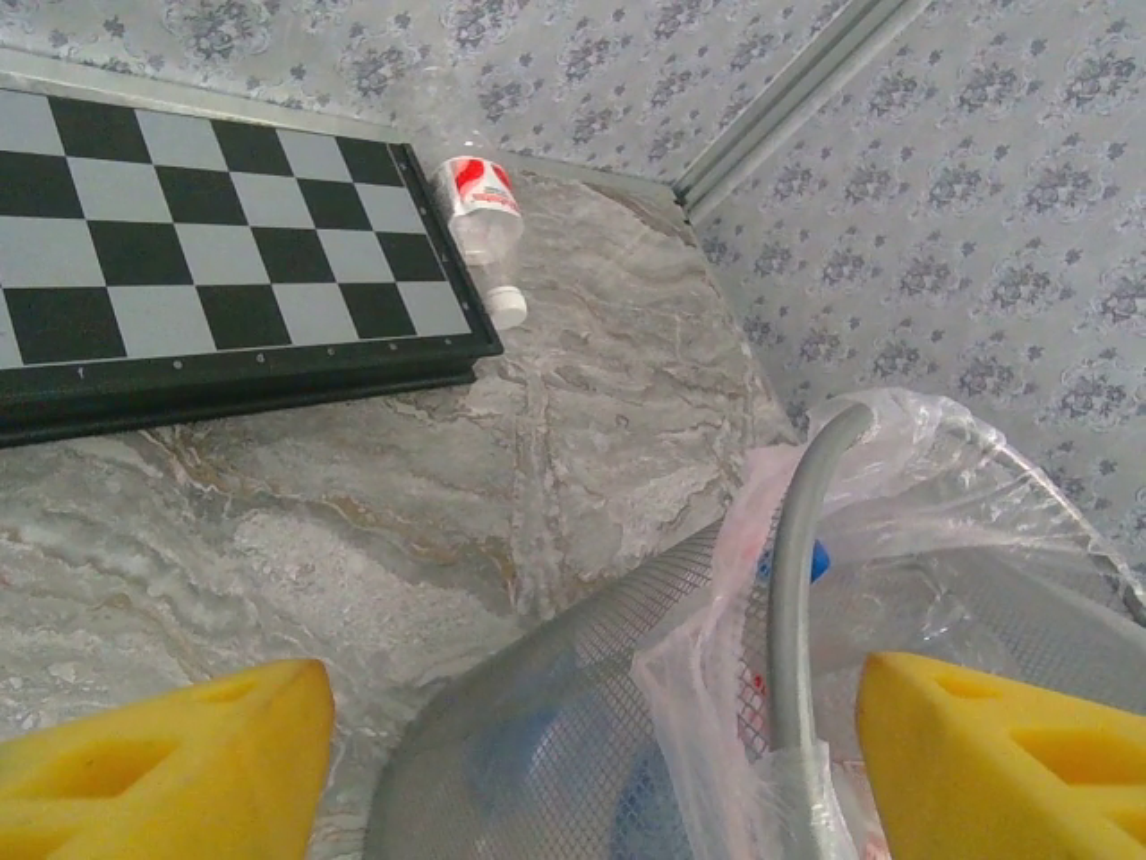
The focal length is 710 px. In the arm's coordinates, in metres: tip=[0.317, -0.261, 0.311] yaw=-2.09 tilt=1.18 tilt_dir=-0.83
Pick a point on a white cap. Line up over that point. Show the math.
White cap: pixel (507, 305)
Where the gripper would land: (176, 855)
Offset right in the picture: about 0.099 m
Offset up in the picture: about 0.335 m
Picture right, in the arm's axes = (cos(yaw), sin(yaw)) = (cos(-2.09), sin(-2.09)) = (-0.496, -0.868)
Picture up, in the arm's axes = (-sin(yaw), cos(yaw)) = (0.868, -0.496)
Move = offset right * picture right + offset up * picture up = 0.099 * (-0.496, -0.868) + 0.335 * (0.868, -0.496) = (0.242, -0.252) m
Goal = tip + move = (0.317, -0.261) + (0.242, -0.252) = (0.559, -0.513) m
Length of the move = sqrt(0.242^2 + (-0.252)^2) = 0.349 m
Lined up before moving (within 0.02 m)? 0.349 >= 0.02, so no
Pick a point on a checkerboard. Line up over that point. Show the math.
Checkerboard: pixel (185, 251)
Where the gripper would land: (176, 855)
Offset right in the picture: about -0.090 m
Offset up in the picture: about 0.266 m
Picture right, in the arm's axes = (cos(yaw), sin(yaw)) = (cos(-2.09), sin(-2.09)) = (-0.496, -0.868)
Picture up, in the arm's axes = (-sin(yaw), cos(yaw)) = (0.868, -0.496)
Move = offset right * picture right + offset up * picture up = -0.090 * (-0.496, -0.868) + 0.266 * (0.868, -0.496) = (0.276, -0.054) m
Goal = tip + move = (0.317, -0.261) + (0.276, -0.054) = (0.593, -0.315) m
Length of the move = sqrt(0.276^2 + (-0.054)^2) = 0.281 m
Lined up before moving (within 0.02 m)? 0.281 >= 0.02, so no
